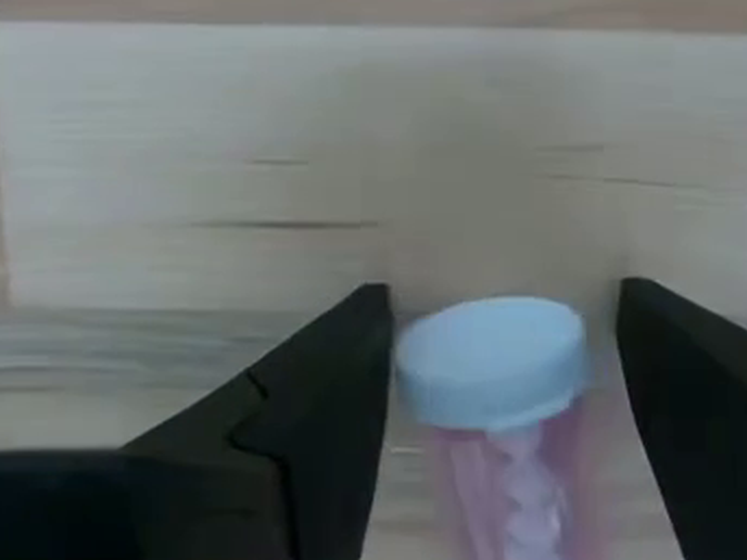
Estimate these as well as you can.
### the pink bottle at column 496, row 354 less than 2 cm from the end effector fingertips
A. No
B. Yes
B

